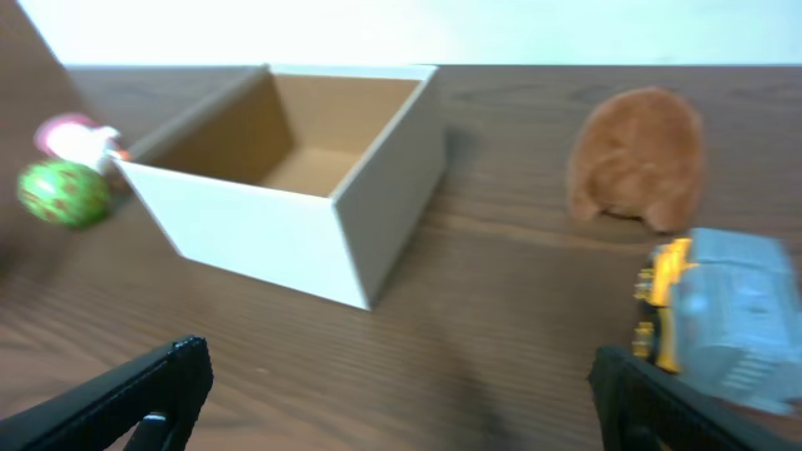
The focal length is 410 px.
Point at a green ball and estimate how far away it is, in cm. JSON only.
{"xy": [63, 192], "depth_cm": 38.6}
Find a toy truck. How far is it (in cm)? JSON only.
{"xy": [717, 295], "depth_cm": 19.0}
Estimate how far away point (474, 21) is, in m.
0.55
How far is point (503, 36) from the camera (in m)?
0.55
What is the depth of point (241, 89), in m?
0.38
